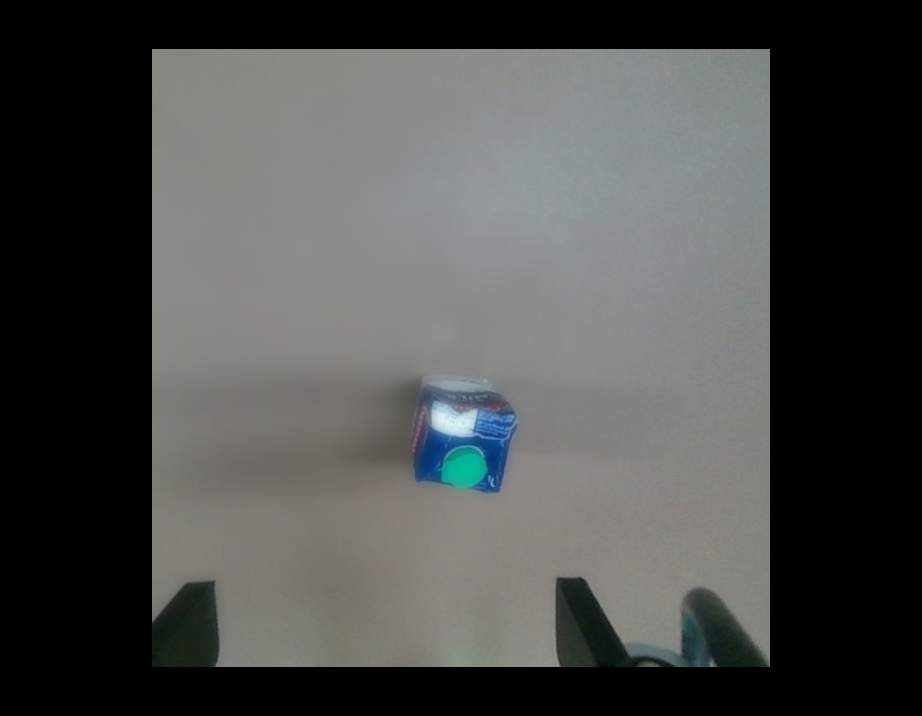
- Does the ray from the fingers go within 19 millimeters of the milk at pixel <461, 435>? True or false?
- False.
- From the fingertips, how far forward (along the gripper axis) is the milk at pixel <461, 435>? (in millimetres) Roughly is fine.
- Approximately 265 millimeters.
